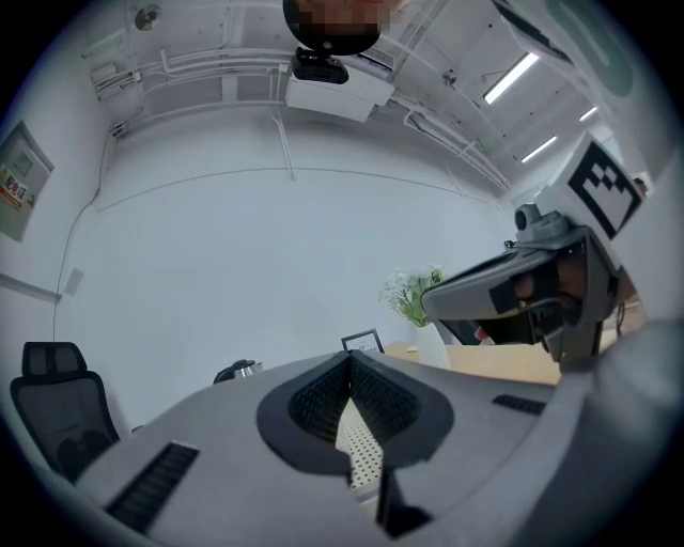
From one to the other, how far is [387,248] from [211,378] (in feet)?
4.075

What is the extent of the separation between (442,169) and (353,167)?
1.705 m

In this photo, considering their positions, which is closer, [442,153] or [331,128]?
[331,128]

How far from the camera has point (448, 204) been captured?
164.5cm

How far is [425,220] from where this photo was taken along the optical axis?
53.71 inches

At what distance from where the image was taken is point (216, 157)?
0.773 m

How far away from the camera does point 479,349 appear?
411 mm

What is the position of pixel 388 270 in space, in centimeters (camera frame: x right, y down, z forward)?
(29.0, -2.4, 103.1)

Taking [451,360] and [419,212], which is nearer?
[451,360]

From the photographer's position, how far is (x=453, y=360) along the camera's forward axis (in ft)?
1.404

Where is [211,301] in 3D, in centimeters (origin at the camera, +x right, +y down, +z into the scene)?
(-61.7, 12.7, 61.9)

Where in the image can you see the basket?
(362, 454)

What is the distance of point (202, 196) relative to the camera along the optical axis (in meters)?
0.699

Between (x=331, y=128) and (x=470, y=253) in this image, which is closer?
(x=331, y=128)

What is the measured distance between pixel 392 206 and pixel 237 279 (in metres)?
1.207

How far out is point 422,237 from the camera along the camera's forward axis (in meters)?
1.275

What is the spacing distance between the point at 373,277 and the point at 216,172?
1.207 meters

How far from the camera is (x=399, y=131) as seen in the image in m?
1.721
